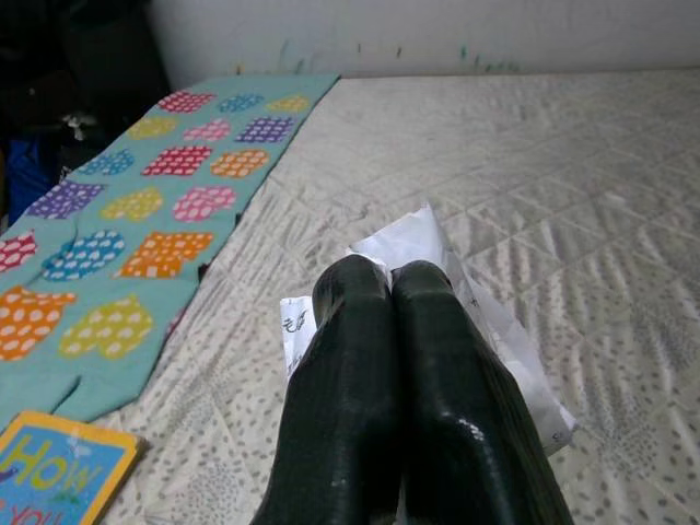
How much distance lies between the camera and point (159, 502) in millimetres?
427

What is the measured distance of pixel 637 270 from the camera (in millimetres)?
604

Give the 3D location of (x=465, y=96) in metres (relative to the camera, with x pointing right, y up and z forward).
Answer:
(0.297, 0.414, 1.144)

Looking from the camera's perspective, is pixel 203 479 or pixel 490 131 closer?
pixel 203 479

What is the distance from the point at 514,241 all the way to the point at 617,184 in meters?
0.255

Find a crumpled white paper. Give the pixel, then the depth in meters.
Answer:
(410, 241), 0.121 meters

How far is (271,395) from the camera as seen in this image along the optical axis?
0.506m

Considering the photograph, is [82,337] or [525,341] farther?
[82,337]

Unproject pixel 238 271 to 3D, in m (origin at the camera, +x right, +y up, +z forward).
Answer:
(-0.168, -0.020, 0.687)

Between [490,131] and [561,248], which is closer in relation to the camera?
[561,248]

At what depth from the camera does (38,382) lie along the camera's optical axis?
0.548 m

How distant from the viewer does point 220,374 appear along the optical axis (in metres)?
0.537

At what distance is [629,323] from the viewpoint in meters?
0.534

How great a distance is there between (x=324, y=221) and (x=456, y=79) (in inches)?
28.97

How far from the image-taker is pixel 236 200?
851 mm

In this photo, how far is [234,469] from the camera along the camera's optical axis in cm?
44.3

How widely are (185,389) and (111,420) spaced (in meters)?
0.084

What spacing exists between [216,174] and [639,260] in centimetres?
77.5
